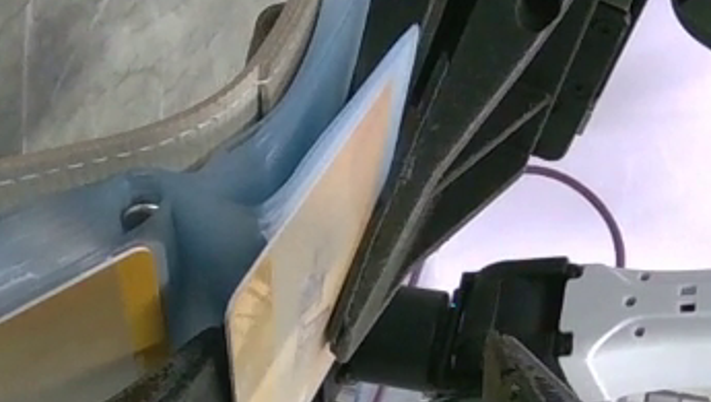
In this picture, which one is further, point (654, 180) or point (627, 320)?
point (654, 180)

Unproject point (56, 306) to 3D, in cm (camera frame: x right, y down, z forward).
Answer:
(-4.0, 1.4, 12.0)

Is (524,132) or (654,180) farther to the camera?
(654,180)

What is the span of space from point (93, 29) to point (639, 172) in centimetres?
57.7

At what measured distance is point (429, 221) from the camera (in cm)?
21.2

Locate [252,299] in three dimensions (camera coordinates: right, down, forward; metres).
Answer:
(-0.015, 0.015, 0.135)

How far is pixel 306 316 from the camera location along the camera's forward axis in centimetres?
16.5

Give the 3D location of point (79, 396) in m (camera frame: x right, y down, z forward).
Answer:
(-0.041, 0.029, 0.133)

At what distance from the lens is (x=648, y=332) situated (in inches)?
17.73

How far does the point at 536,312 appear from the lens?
488 millimetres

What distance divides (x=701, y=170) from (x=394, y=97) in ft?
2.087

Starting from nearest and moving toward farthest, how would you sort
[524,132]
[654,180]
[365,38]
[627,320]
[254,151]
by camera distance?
[254,151] < [365,38] < [524,132] < [627,320] < [654,180]

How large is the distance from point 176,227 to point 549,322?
1.247 feet

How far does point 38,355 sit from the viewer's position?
4.80 inches

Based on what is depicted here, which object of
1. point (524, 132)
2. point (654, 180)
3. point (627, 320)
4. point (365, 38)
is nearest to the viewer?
point (365, 38)

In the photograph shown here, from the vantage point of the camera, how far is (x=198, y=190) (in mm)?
130

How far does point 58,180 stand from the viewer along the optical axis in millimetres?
124

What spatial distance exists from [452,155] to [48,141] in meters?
0.132

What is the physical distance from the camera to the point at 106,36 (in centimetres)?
28.1

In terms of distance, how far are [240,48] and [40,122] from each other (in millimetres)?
137

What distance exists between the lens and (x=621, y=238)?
780mm

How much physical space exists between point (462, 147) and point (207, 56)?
0.188m
